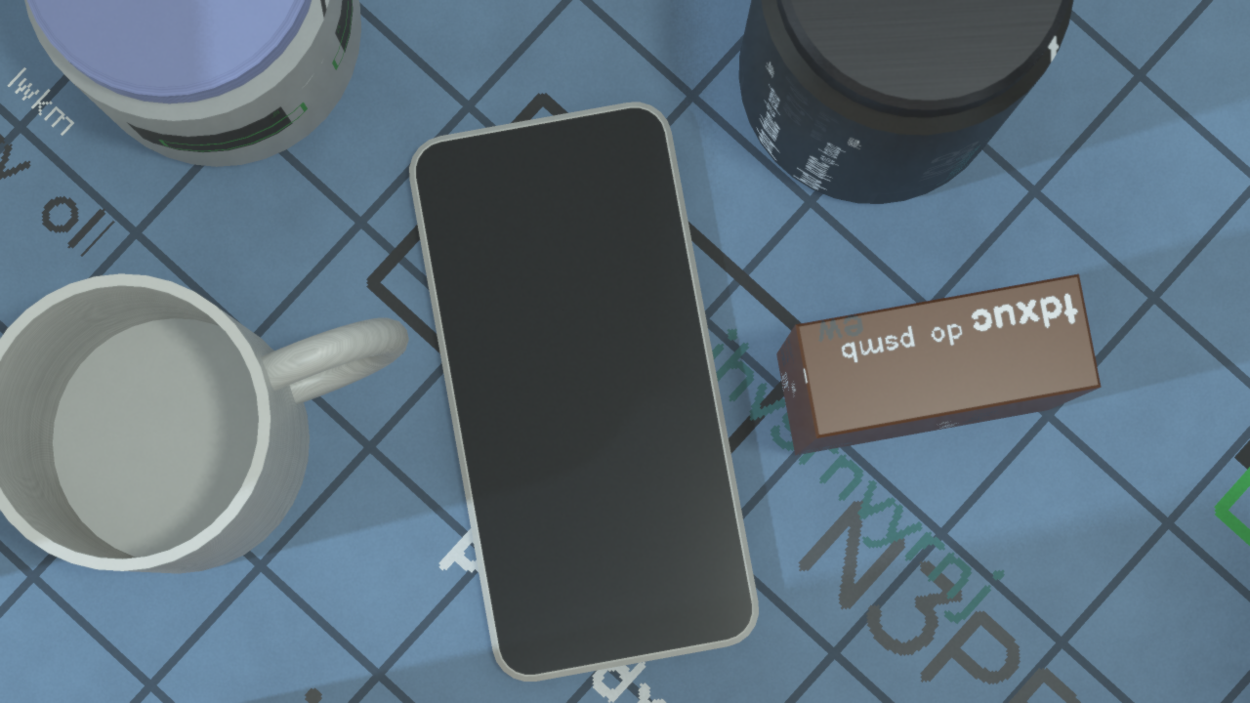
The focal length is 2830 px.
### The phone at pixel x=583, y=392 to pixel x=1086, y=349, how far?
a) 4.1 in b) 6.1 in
b

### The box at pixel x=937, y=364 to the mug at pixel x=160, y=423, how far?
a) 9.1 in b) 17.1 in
a

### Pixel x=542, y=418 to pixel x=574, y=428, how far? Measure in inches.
0.4 in

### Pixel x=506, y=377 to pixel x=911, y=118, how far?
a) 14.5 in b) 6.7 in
b

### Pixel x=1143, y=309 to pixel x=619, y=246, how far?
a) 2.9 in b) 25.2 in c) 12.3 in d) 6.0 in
d

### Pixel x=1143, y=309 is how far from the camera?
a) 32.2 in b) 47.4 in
a

